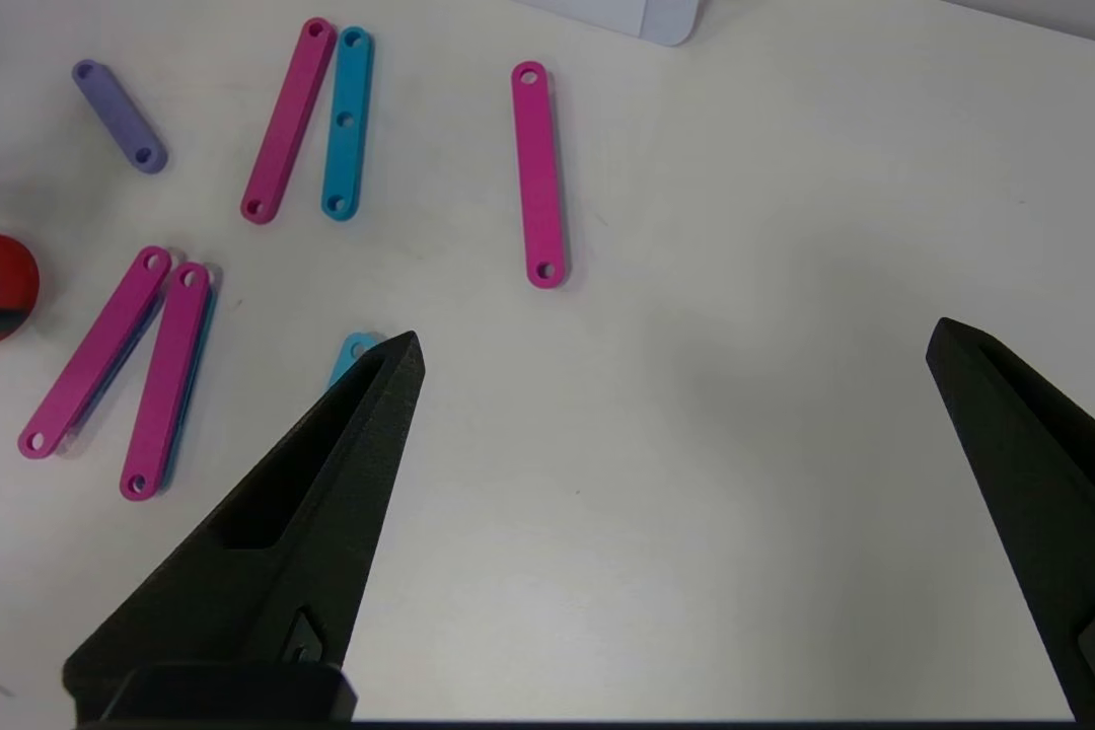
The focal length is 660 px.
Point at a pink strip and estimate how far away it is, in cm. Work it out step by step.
Position in the image: (131, 300)
Edges: (30, 457), (166, 250)
Size in pixels = sqrt((166 - 30)**2 + (457 - 250)**2) = 248 px
Actual size ~ 12.9 cm
Distance = focal length * actual size / size in pixels = 660 * 12.9 / 248 = 34.3 cm
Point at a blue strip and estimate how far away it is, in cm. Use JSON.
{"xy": [348, 133], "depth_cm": 37.3}
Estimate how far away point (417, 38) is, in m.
0.391
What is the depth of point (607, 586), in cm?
32.5
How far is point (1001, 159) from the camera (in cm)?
35.4
